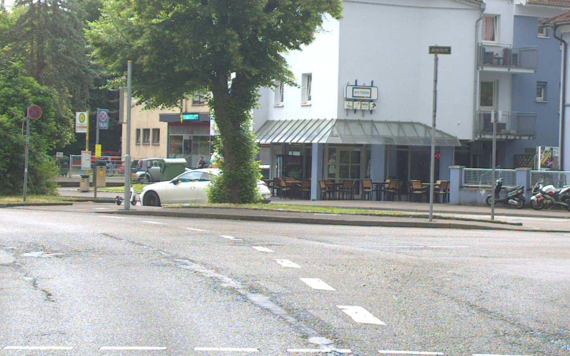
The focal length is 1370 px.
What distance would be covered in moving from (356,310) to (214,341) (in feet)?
9.13

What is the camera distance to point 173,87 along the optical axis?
38646mm

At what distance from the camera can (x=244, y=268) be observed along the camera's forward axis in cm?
1806

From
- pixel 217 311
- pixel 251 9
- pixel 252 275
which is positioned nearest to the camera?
pixel 217 311

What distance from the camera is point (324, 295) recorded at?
49.3ft

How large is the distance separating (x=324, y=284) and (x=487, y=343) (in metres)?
4.97

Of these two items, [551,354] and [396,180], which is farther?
[396,180]

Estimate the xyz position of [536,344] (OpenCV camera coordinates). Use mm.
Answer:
(2110, 1393, 11513)

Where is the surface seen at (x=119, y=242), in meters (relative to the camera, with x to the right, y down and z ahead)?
(-2.72, 1.06, 22.72)

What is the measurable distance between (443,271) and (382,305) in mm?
4915

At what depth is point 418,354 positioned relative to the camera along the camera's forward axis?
10.5 metres

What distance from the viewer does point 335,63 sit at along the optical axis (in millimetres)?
57552

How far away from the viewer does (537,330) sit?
12416 millimetres

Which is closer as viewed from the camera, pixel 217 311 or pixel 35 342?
pixel 35 342

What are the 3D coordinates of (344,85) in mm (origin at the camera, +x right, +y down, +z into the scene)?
(2464, -3821, 56792)

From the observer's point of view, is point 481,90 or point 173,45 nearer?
point 173,45

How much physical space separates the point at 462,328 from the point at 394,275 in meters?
5.31

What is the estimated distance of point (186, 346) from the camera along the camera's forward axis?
10654mm

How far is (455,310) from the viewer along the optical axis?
13834mm

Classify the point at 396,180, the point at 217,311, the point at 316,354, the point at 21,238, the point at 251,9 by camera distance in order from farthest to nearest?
the point at 396,180 > the point at 251,9 > the point at 21,238 > the point at 217,311 > the point at 316,354

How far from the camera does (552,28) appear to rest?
60.7 metres

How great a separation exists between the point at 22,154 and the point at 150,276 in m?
27.7

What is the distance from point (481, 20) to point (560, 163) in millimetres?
8099
